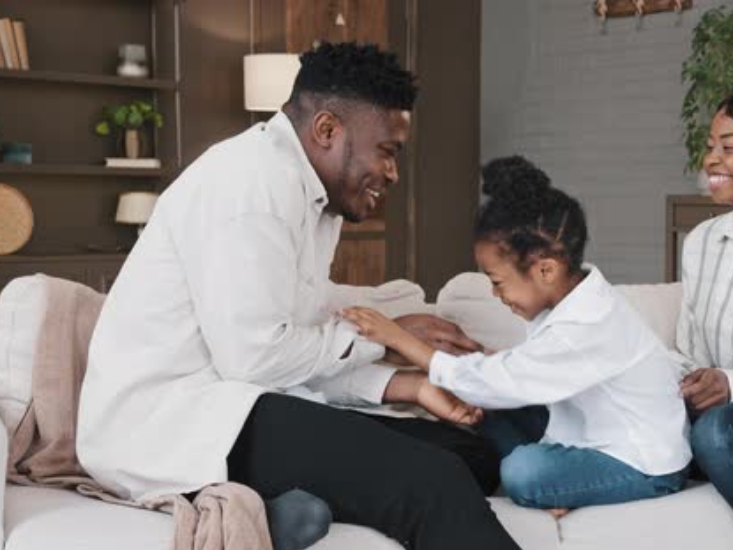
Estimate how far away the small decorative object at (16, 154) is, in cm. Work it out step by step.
Endpoints: (0, 152), (33, 154)
Physical size: about 14.6 cm
Apparent size = sqrt((33 - 0)^2 + (154 - 152)^2) = 33 px
Focal length: about 1350 px
Depth = focal length * physical size / apparent size = 1350 * 14.6 / 33 = 597.3 cm
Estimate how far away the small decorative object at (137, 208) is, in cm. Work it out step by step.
Endpoints: (116, 208), (154, 208)
Physical size: about 17.6 cm
Apparent size = 154 - 116 = 38 px
Depth = focal length * physical size / apparent size = 1350 * 17.6 / 38 = 625.3 cm
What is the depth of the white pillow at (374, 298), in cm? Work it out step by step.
Endpoints: (331, 309), (430, 305)
Physical size: about 22.6 cm
Apparent size = sqrt((430 - 331)^2 + (309 - 305)^2) = 99 px
Depth = focal length * physical size / apparent size = 1350 * 22.6 / 99 = 308.2 cm
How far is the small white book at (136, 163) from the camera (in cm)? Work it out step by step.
Endpoints: (104, 163), (161, 163)
Physical size: about 26.2 cm
Apparent size = 161 - 104 = 57 px
Depth = focal length * physical size / apparent size = 1350 * 26.2 / 57 = 620.5 cm
